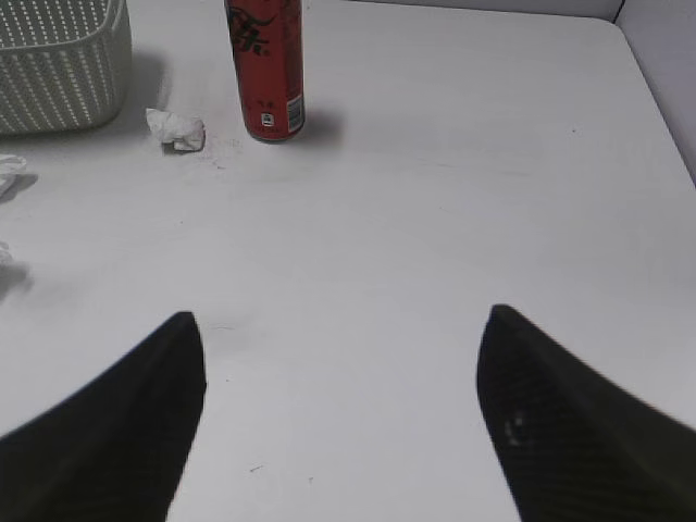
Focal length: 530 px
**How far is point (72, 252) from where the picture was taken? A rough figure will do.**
41 cm

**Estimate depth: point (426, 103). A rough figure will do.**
52 cm

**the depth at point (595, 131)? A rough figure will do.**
49 cm

